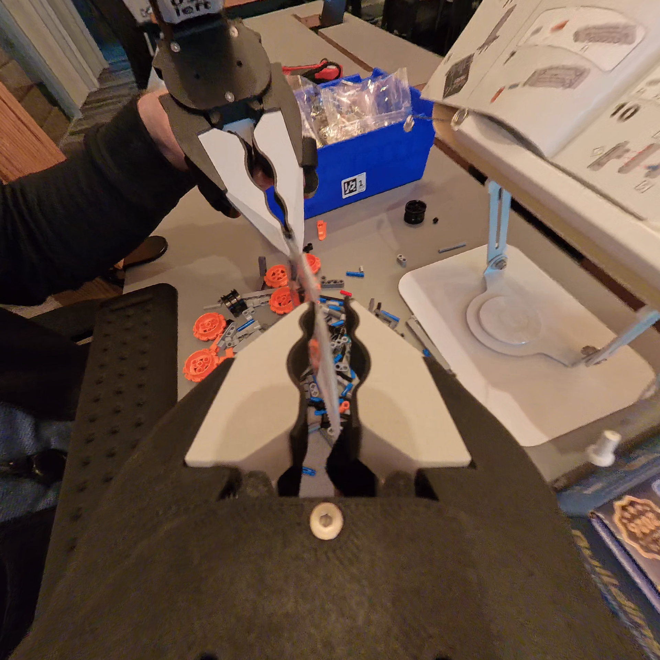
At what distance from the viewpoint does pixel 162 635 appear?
0.038m

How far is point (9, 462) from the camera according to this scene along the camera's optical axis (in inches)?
9.35

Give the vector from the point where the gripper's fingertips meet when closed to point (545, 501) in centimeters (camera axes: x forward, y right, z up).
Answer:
(-9.6, 4.3, -5.0)

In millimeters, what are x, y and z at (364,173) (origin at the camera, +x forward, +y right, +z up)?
(421, 53, 239)

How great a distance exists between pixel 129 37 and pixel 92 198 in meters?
1.909

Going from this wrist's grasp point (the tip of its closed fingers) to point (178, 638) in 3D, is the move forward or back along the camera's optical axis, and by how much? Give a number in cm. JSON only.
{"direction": "back", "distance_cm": 11.5}

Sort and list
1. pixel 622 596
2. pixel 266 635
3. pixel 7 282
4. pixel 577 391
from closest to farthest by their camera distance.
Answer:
pixel 266 635 < pixel 622 596 < pixel 577 391 < pixel 7 282

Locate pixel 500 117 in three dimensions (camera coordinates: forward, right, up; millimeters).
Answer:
(171, 106, 131)

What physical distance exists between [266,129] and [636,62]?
20.8 cm

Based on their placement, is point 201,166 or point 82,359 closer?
point 201,166

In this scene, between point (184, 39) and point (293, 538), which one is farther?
point (184, 39)

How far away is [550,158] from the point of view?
0.539 feet

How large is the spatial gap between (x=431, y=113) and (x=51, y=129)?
4.127 metres

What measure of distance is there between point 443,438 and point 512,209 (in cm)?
47.4

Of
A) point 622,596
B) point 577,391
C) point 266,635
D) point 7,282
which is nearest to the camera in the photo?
point 266,635

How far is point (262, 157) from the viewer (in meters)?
0.203

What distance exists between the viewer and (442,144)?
53.2 cm

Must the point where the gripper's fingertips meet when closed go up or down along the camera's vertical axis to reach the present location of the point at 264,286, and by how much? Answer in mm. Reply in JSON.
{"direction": "up", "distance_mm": 45}

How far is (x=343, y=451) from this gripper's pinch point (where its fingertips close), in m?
0.158

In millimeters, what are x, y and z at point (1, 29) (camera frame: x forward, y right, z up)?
(2633, -3127, 2862)

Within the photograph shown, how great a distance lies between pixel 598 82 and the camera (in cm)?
14.5

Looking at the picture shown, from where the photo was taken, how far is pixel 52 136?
2729 millimetres

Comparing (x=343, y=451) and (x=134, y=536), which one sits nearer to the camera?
(x=134, y=536)

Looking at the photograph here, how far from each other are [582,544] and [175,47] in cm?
41.9

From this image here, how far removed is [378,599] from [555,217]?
206 millimetres

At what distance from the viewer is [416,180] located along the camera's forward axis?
474mm

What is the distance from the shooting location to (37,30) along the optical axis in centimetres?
286.0
